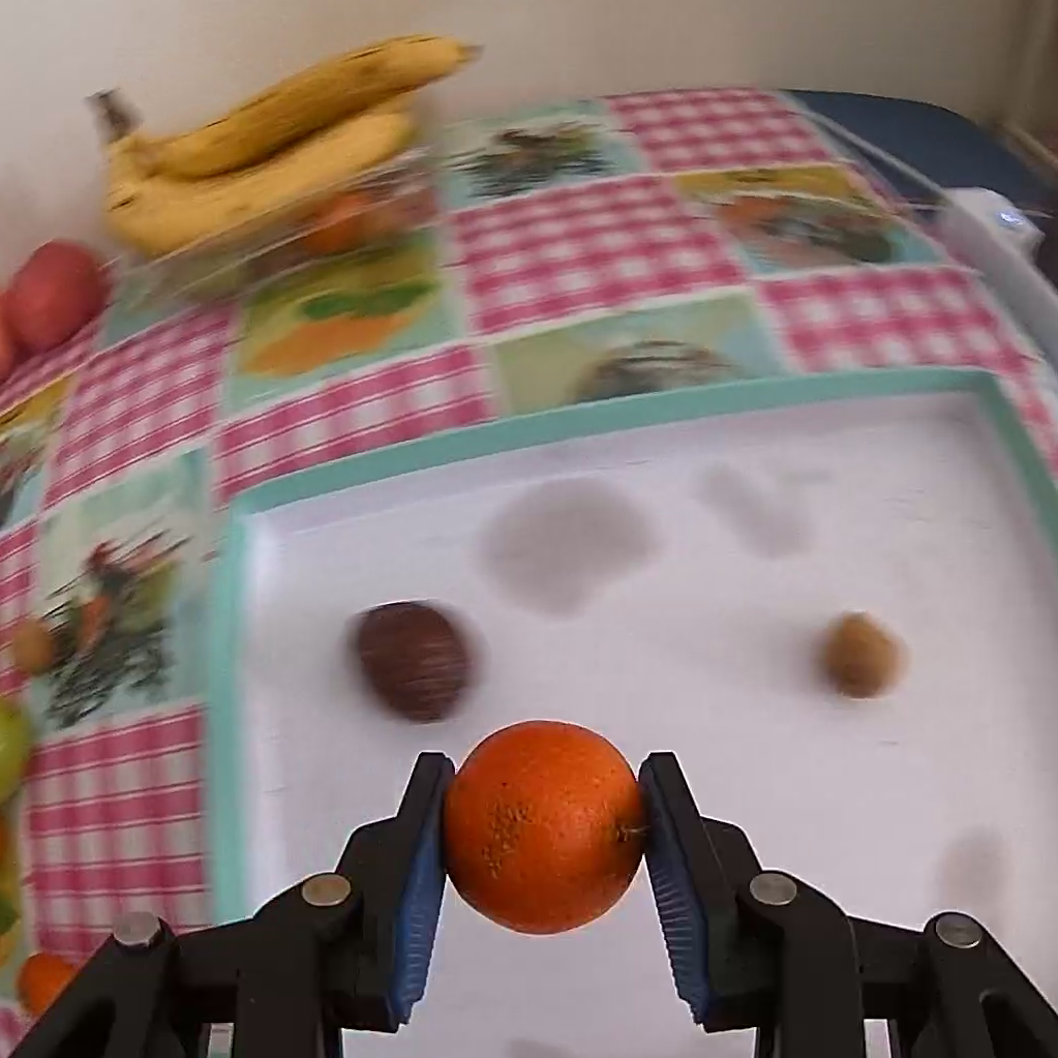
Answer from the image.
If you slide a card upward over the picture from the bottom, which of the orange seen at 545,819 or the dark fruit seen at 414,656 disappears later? The dark fruit.
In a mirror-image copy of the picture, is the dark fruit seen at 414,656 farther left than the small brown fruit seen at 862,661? No.
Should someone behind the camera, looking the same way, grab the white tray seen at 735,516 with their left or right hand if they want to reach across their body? Left.
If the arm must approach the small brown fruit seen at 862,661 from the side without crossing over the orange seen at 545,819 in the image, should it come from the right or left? Right.
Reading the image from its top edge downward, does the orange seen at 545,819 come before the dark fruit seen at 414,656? No.
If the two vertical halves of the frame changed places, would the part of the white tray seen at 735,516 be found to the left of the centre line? Yes.
